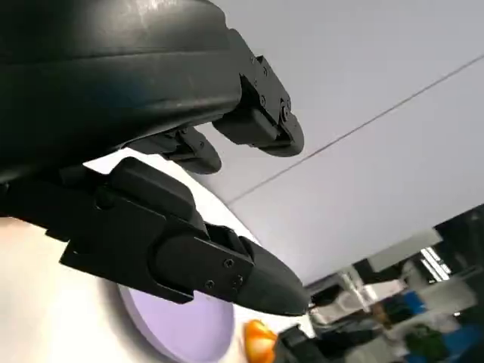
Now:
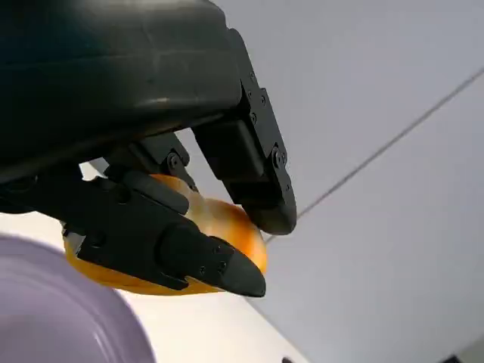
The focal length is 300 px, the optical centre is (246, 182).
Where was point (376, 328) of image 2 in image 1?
[325, 237]
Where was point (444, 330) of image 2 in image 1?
[365, 240]
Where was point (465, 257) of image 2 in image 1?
[389, 201]
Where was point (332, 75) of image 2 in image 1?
[336, 70]
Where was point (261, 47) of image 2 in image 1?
[288, 38]
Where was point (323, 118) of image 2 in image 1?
[322, 101]
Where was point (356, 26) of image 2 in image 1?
[362, 36]
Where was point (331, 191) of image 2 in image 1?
[316, 152]
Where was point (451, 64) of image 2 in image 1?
[418, 78]
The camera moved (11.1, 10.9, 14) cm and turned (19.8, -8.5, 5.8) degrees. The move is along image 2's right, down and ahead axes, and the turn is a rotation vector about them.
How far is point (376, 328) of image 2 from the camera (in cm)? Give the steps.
Same point in image 1: (325, 237)
Lens distortion: small
Without the rotation = (325, 237) rotated by (-19.8, 8.5, -5.8) degrees = (402, 351)
Disparity in x = 402 − 376 = 26 px
Pixels from centre = 402 − 246 = 156 px
Depth = (focal length × move right − pixels from centre × move ahead) / disparity = (300 × 11.1 − 156 × 14) / 26 = (3330 − 2184) / 26 = 1146 / 26 = 44.1 cm
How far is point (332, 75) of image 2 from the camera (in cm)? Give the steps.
Same point in image 1: (336, 70)
Lens distortion: small
Without the rotation = (336, 70) rotated by (-19.8, 8.5, -5.8) degrees = (372, 165)
Disparity in y = 165 − 75 = 90 px
Pixels from centre = 165 − 182 = -17 px
Depth = (focal length × move down − pixels from centre × move ahead) / disparity = (300 × 10.9 − (-17) × 14) / 90 = (3270 − (-238)) / 90 = 3508 / 90 = 39.0 cm
